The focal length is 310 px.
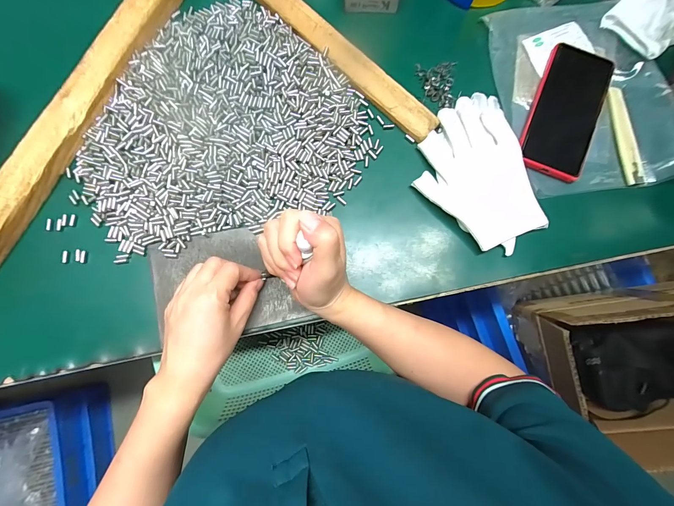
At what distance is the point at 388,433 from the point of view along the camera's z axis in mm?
203

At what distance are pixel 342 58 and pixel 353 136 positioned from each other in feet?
0.32

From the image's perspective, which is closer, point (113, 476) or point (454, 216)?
point (113, 476)

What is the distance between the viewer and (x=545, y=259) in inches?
13.67

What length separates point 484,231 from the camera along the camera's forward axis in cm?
34.2

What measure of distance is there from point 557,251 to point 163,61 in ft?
1.67

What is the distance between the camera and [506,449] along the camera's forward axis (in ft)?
0.64

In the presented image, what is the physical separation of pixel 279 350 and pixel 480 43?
498mm

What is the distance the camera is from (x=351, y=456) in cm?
19.5

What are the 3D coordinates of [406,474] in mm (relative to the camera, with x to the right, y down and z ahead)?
(41, 129, 180)

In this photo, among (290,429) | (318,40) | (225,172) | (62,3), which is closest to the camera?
(290,429)

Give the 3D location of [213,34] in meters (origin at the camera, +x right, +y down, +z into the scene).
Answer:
(-0.149, -0.264, 0.373)

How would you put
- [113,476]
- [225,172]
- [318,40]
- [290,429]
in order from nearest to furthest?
[290,429]
[113,476]
[225,172]
[318,40]

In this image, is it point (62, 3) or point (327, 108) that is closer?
point (327, 108)

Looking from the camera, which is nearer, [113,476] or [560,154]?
[113,476]

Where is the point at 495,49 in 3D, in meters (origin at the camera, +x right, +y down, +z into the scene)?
(0.197, -0.253, 0.384)

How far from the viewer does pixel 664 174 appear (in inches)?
13.81

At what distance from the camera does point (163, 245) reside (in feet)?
1.11

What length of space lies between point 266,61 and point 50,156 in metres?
0.26

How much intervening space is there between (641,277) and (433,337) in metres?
0.56

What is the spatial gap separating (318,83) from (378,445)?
14.57 inches

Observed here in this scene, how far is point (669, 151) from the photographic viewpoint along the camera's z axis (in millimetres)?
355

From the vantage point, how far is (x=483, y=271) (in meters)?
0.34
